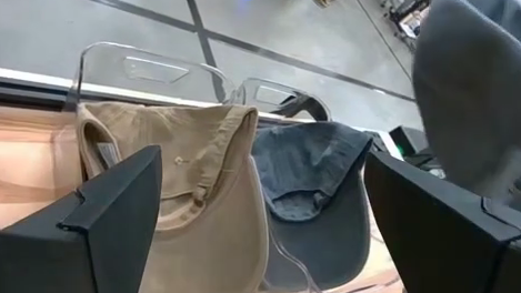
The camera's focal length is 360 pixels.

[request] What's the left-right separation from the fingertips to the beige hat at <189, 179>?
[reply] left 2.8 inches
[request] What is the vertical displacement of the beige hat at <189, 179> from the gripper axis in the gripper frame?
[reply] down 5.8 inches
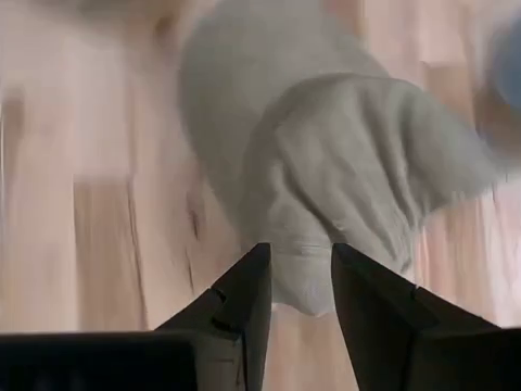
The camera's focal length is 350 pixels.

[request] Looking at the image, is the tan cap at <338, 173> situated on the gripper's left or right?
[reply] right
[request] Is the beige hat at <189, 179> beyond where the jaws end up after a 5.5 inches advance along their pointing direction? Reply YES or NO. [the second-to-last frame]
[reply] YES
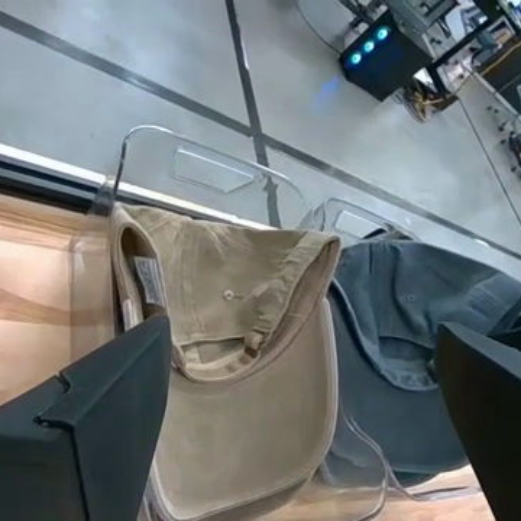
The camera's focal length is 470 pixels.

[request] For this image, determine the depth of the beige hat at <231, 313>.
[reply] 15.3 inches
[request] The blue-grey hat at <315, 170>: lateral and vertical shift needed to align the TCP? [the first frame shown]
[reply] right 3.2 inches, down 7.5 inches
